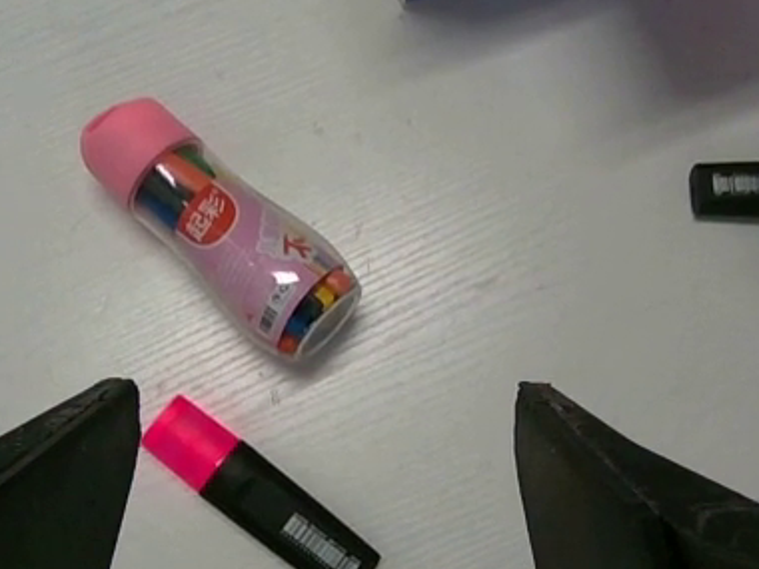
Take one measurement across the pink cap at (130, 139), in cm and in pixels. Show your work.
Real span ~ 3.9 cm
Edges: (96, 176), (162, 106)
Span in pixels = sqrt((162 - 96)**2 + (176 - 106)**2) = 96 px
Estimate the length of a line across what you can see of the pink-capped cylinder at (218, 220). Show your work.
Real span ~ 4.0 cm
Edges: (181, 258), (252, 188)
Span in pixels = sqrt((252 - 181)**2 + (258 - 188)**2) = 100 px
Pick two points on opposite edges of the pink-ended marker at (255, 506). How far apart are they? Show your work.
Real span ~ 2.6 cm
Edges: (240, 526), (282, 473)
Span in pixels = sqrt((282 - 240)**2 + (526 - 473)**2) = 68 px
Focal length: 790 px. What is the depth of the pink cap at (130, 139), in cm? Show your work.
Depth = focal length * real span / span in pixels = 790 * 3.9 / 96 = 32.1 cm
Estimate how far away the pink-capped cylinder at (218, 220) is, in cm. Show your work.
Depth = focal length * real span / span in pixels = 790 * 4.0 / 100 = 31.6 cm
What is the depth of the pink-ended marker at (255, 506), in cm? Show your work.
Depth = focal length * real span / span in pixels = 790 * 2.6 / 68 = 30.2 cm
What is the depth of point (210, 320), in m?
0.336
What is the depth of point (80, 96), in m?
0.359
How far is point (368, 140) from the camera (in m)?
0.356
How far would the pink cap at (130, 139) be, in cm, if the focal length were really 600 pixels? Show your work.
Depth = focal length * real span / span in pixels = 600 * 3.9 / 96 = 24.4 cm
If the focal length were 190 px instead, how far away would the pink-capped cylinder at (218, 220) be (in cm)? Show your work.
Depth = focal length * real span / span in pixels = 190 * 4.0 / 100 = 7.6 cm
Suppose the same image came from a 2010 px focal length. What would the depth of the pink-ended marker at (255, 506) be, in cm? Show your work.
Depth = focal length * real span / span in pixels = 2010 * 2.6 / 68 = 76.9 cm
